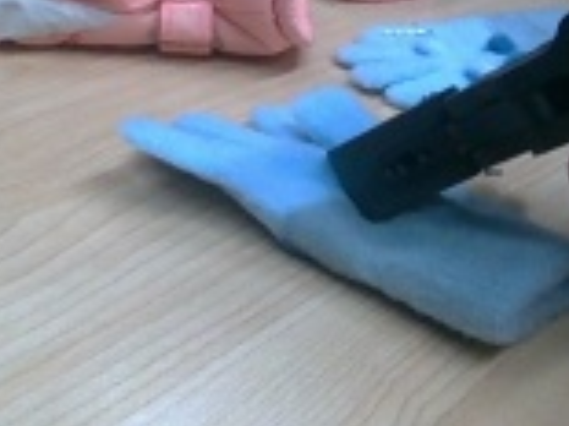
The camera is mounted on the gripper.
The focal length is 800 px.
- Pixel (244, 255) or pixel (277, 409), farther from camera?
= pixel (244, 255)
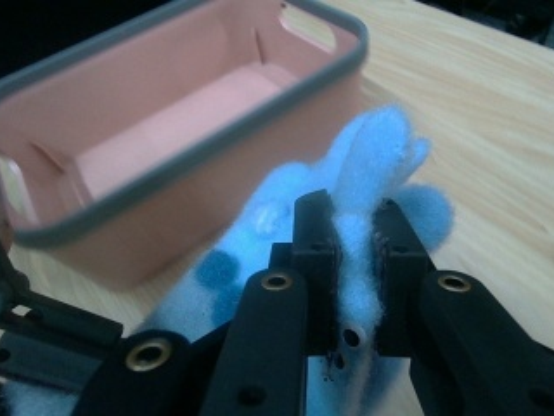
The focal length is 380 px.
- Pixel (191, 186) or pixel (2, 104), farther from camera?
= pixel (2, 104)
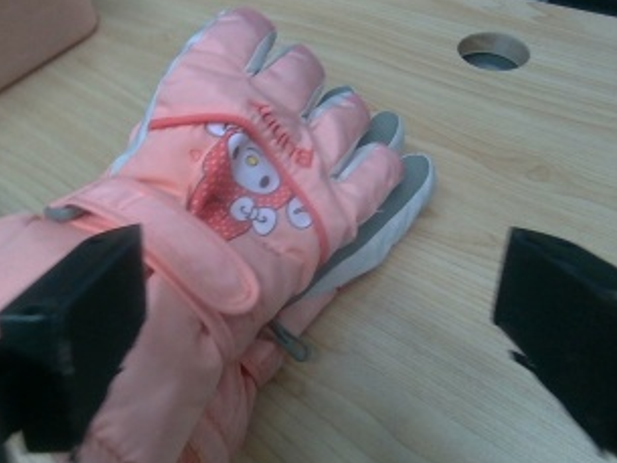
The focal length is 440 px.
- Pixel (261, 417) or pixel (553, 55), farther from camera?
= pixel (553, 55)
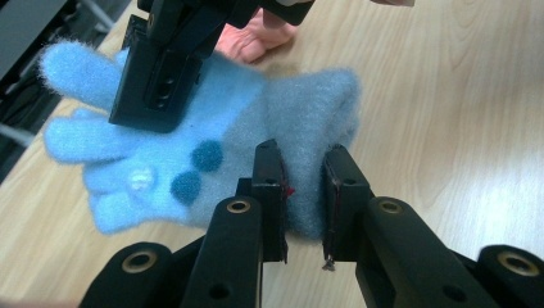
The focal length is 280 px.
- Pixel (357, 189) or pixel (229, 145), farther from camera?
= pixel (229, 145)
